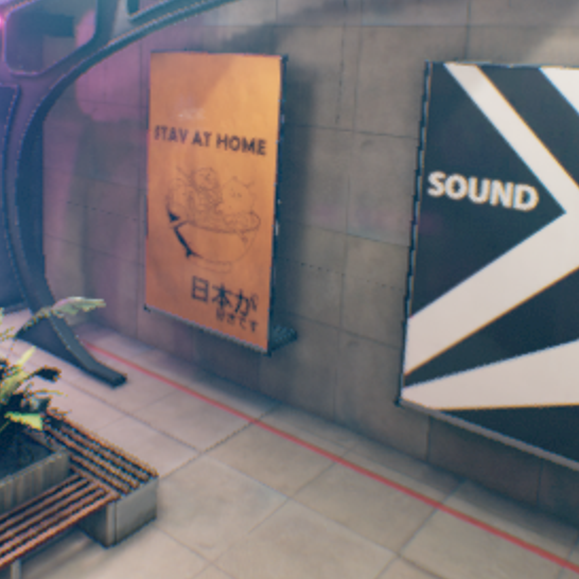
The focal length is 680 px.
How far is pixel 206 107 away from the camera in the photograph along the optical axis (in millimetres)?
9944

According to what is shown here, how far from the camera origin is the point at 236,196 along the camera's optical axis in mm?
10025

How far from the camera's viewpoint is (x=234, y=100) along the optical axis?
379 inches

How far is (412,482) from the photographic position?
32.2ft

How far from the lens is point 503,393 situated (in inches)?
332

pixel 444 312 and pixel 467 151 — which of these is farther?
pixel 444 312

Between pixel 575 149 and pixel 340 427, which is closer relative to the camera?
pixel 575 149

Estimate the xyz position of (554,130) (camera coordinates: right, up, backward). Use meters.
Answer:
(2.82, 1.75, -7.28)

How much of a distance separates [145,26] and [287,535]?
699 centimetres

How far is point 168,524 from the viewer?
858cm

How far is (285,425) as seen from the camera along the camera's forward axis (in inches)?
429

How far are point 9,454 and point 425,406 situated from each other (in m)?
5.06

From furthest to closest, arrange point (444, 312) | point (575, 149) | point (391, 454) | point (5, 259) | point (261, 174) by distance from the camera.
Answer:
point (5, 259)
point (391, 454)
point (261, 174)
point (444, 312)
point (575, 149)

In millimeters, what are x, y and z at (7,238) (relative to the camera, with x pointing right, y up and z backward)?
(-5895, 1127, -13771)

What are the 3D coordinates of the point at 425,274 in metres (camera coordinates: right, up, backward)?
(1.64, 0.26, -8.59)

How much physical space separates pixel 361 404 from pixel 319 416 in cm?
84

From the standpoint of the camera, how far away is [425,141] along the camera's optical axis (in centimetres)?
813

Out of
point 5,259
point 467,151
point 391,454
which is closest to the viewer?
point 467,151

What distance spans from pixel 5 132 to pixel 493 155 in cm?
979

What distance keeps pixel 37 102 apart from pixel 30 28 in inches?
67.9

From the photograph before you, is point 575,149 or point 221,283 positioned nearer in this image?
point 575,149

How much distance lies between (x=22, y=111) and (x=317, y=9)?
574 centimetres

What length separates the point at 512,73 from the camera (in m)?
7.35
